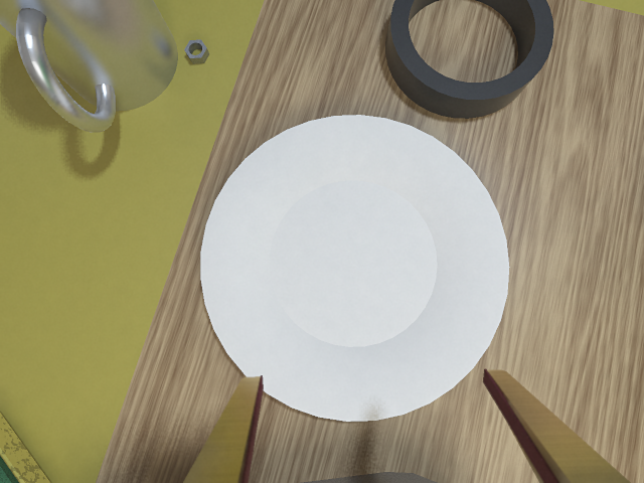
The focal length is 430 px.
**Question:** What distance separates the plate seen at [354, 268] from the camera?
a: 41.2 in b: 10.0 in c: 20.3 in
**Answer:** b: 10.0 in

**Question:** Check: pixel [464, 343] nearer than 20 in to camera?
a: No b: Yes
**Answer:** b: Yes

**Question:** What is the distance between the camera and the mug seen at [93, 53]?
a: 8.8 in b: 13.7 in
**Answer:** a: 8.8 in

